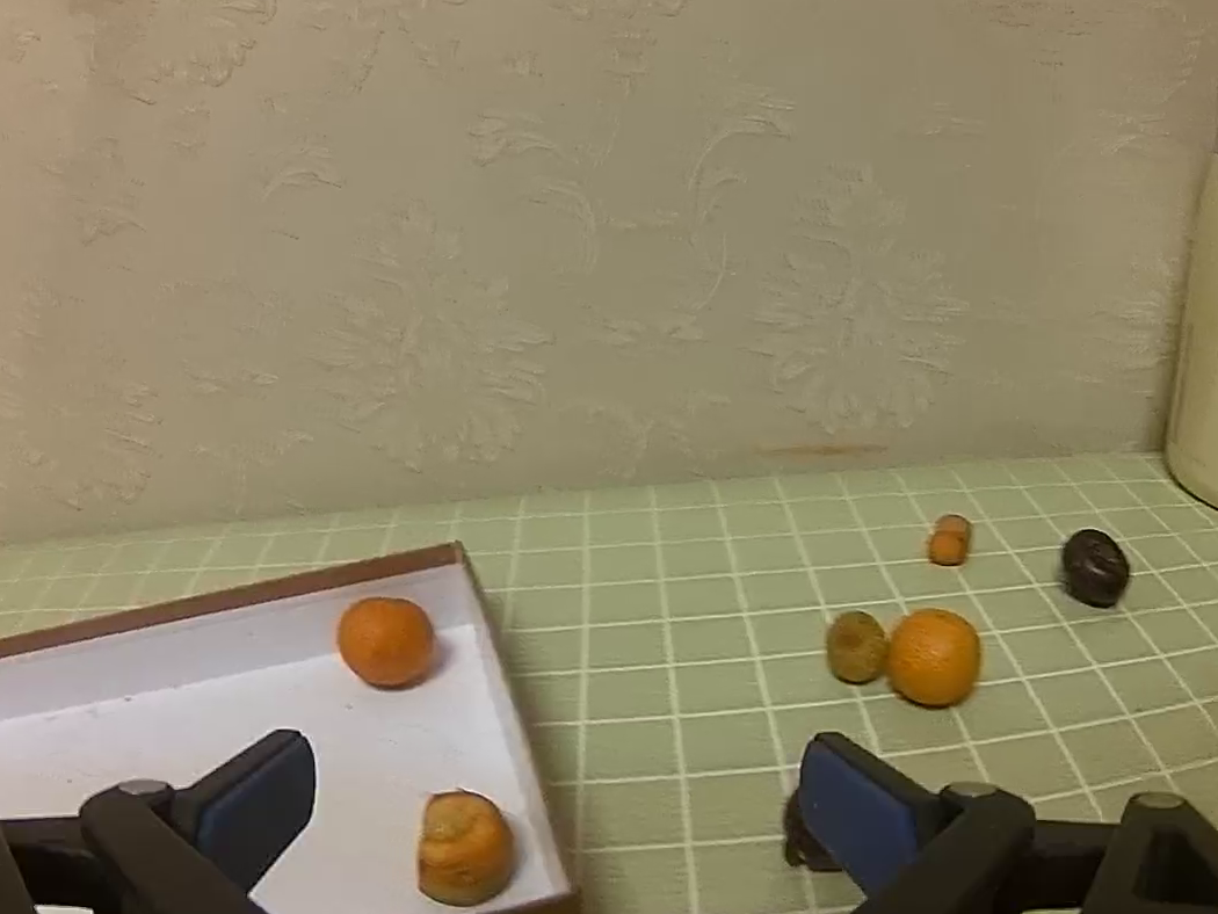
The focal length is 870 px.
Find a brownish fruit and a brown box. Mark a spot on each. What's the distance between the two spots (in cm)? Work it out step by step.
Brownish fruit: pixel (856, 638), depth ≈ 33.6 cm
Brown box: pixel (50, 716), depth ≈ 36.9 cm
Gap across the image ≈ 37.6 cm
Depth gap = 36.9 - 33.6 = 3.3 cm
Distance = √(gap across the image² + depth gap²) = √(37.6² + 3.3²) = 37.7 cm
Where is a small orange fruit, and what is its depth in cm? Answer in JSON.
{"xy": [933, 664], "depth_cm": 31.1}
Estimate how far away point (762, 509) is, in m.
0.483
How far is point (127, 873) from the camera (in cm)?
7.5
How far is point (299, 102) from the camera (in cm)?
44.4
